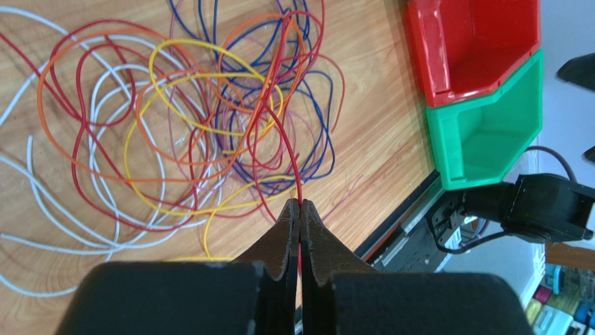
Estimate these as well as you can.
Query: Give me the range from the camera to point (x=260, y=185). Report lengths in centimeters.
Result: 27
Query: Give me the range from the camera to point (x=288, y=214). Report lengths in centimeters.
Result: 12
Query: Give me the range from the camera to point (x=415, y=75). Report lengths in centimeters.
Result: 37
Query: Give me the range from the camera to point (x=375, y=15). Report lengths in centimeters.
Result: 32
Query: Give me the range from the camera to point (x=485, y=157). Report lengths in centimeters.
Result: 43
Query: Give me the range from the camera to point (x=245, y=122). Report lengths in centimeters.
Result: 25
